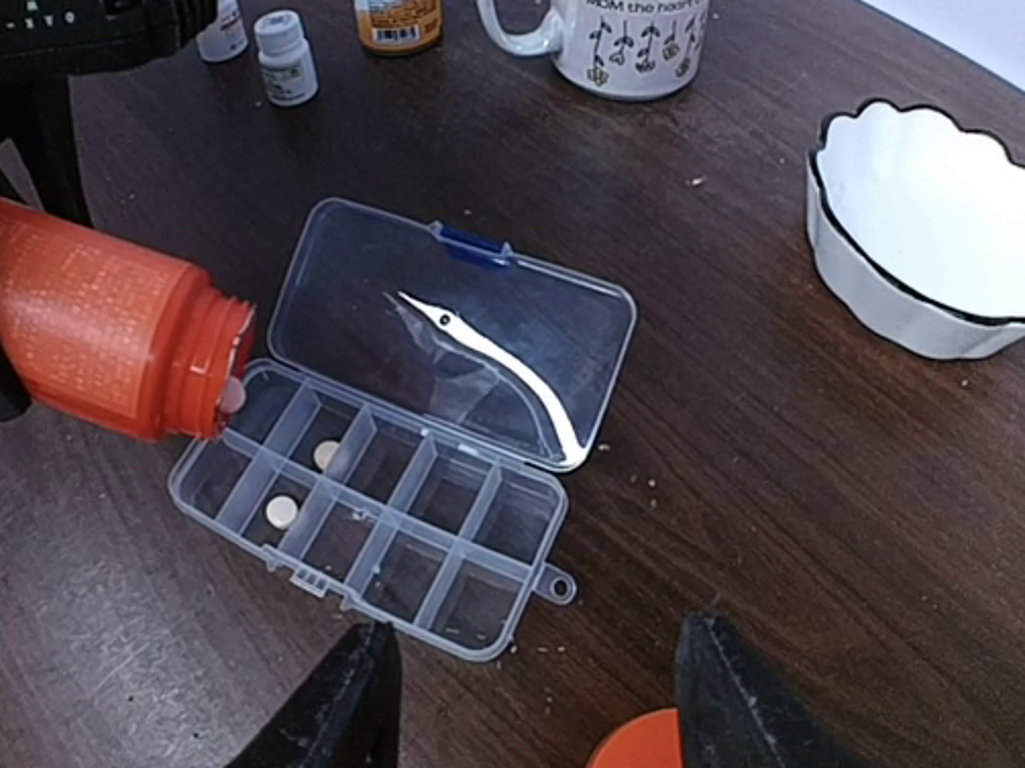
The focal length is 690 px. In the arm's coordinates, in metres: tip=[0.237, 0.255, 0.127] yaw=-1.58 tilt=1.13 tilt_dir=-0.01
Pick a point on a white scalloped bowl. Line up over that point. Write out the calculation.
White scalloped bowl: pixel (938, 239)
Spot straight below the gripper: (541, 724)
Offset right in the image ≈ 0.200 m
Offset up in the image ≈ 0.192 m
Image right, in the arm's axes = (cos(yaw), sin(yaw)) = (cos(-1.58), sin(-1.58)) = (-0.009, -1.000)
Image up, in the arm's axes = (-sin(yaw), cos(yaw)) = (1.000, -0.009)
Move = offset right * image right + offset up * image up = 0.200 * (-0.009, -1.000) + 0.192 * (1.000, -0.009) = (0.190, -0.202) m
Goal = tip + move = (0.237, 0.255) + (0.190, -0.202) = (0.427, 0.053) m
Length of the move = sqrt(0.190^2 + (-0.202)^2) = 0.277 m
Lined up before moving (within 0.02 m)? 0.277 >= 0.02, so no
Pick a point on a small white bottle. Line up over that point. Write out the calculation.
Small white bottle: pixel (282, 45)
Spot straight below the gripper: (541, 724)
Offset right in the image ≈ -0.132 m
Offset up in the image ≈ 0.307 m
Image right, in the arm's axes = (cos(yaw), sin(yaw)) = (cos(-1.58), sin(-1.58)) = (-0.009, -1.000)
Image up, in the arm's axes = (-sin(yaw), cos(yaw)) = (1.000, -0.009)
Move = offset right * image right + offset up * image up = -0.132 * (-0.009, -1.000) + 0.307 * (1.000, -0.009) = (0.308, 0.129) m
Goal = tip + move = (0.237, 0.255) + (0.308, 0.129) = (0.545, 0.384) m
Length of the move = sqrt(0.308^2 + 0.129^2) = 0.334 m
Lined up before moving (within 0.02 m)? 0.334 >= 0.02, so no
